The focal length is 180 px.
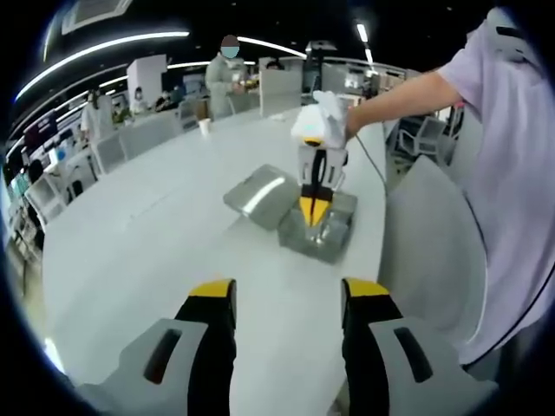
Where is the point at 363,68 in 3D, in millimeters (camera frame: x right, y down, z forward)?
(2436, -4119, 4216)

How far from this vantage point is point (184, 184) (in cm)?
53.2

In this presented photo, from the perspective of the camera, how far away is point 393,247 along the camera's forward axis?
34.2 centimetres

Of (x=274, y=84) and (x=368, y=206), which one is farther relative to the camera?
(x=274, y=84)

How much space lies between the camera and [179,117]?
7.785 feet

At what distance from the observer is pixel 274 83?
1236 mm

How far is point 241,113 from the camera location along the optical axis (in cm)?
155.4

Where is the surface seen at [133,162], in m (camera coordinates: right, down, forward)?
(-0.832, -0.213, 0.747)

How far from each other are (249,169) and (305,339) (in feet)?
1.692

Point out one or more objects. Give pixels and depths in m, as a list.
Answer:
- grey box-shaped guide fixture (327,238): 0.311 m
- white table (156,251): 0.315 m

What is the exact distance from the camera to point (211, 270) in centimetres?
29.3

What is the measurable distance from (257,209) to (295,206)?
0.248ft

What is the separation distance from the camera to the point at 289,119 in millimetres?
1255

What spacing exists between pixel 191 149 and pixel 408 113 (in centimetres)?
87.7

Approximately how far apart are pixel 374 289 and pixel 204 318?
0.089 metres

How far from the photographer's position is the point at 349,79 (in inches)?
179.57

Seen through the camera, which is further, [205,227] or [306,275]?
[205,227]

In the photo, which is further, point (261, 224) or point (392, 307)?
point (261, 224)
